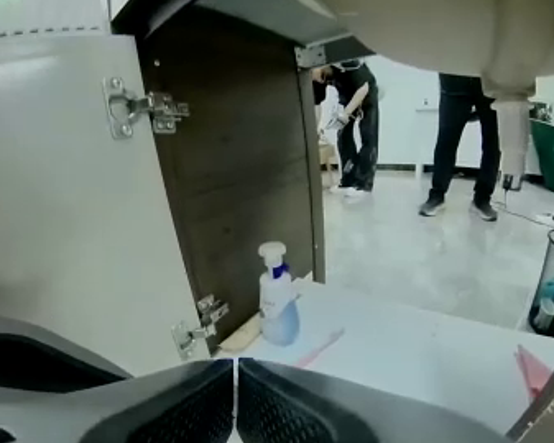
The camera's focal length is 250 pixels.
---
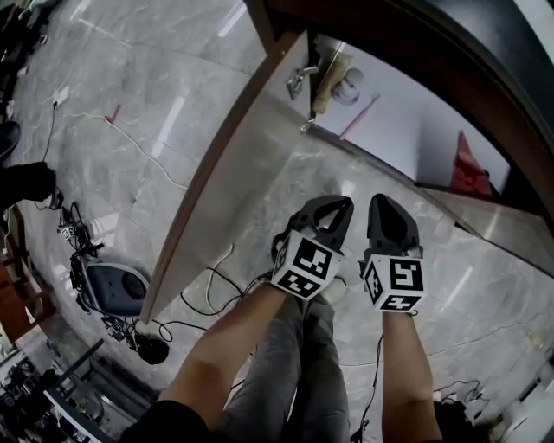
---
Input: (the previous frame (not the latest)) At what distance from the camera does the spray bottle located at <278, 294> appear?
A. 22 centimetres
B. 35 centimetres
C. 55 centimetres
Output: B. 35 centimetres
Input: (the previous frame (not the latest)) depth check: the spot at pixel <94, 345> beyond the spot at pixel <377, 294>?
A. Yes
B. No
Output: B. No
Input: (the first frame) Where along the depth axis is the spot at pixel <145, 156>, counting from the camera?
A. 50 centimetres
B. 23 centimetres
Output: B. 23 centimetres
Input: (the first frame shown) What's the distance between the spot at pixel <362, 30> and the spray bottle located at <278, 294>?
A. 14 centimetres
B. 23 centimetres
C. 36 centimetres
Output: C. 36 centimetres
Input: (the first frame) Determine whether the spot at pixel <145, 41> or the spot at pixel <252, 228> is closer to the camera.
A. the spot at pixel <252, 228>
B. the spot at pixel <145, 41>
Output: B. the spot at pixel <145, 41>
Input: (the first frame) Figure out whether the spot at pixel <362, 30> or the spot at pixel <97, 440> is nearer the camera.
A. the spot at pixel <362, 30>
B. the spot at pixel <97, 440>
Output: B. the spot at pixel <97, 440>
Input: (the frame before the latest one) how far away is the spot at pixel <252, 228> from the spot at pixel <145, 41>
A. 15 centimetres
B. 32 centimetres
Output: B. 32 centimetres
